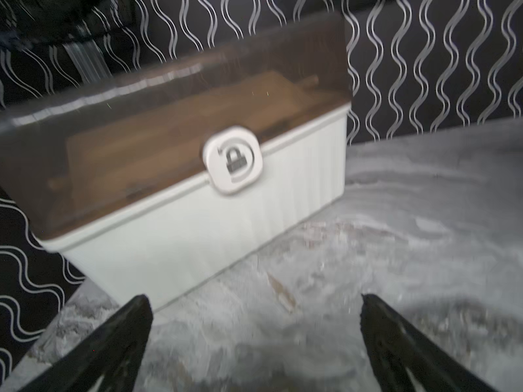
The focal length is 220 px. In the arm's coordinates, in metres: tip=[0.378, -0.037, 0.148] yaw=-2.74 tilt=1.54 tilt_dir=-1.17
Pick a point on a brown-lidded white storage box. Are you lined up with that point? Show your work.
Brown-lidded white storage box: pixel (186, 190)
Spot straight below the gripper: below the picture
Error right in the picture ≈ -0.062 m
Error up in the picture ≈ 0.105 m
Picture right, in the arm's axes = (cos(yaw), sin(yaw)) = (cos(-2.74), sin(-2.74)) = (-0.920, -0.391)
Picture up, in the arm's axes = (-sin(yaw), cos(yaw)) = (0.391, -0.920)
Move = error right × picture right + error up × picture up = -0.062 × (-0.920, -0.391) + 0.105 × (0.391, -0.920) = (0.098, -0.072) m
New position = tip + move = (0.378, -0.037) + (0.098, -0.072) = (0.476, -0.109) m
Length of the move = √(0.098² + (-0.072)²) = 0.122 m
Lined up (within 0.02 m)? 0.122 ≥ 0.02, so no
